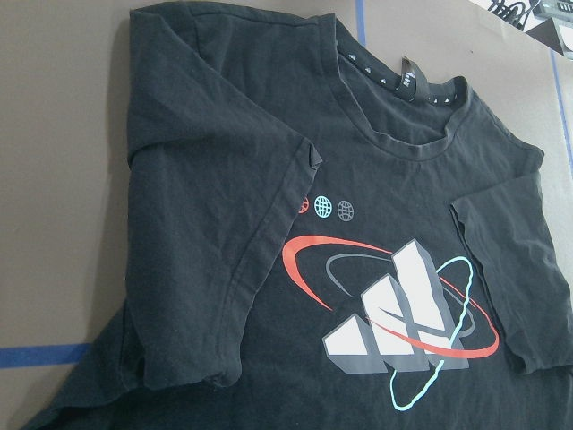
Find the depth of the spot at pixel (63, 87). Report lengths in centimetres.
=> Its depth is about 25.0 centimetres.
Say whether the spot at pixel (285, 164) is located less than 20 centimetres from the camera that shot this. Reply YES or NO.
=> NO
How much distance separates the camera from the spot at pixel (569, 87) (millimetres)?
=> Approximately 651 millimetres.
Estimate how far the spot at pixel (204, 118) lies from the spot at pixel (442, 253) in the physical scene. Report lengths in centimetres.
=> Roughly 26.0 centimetres.
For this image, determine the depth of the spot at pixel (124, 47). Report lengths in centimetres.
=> Depth: 27.6 centimetres.
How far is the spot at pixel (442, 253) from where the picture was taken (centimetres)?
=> It's about 40.3 centimetres away.
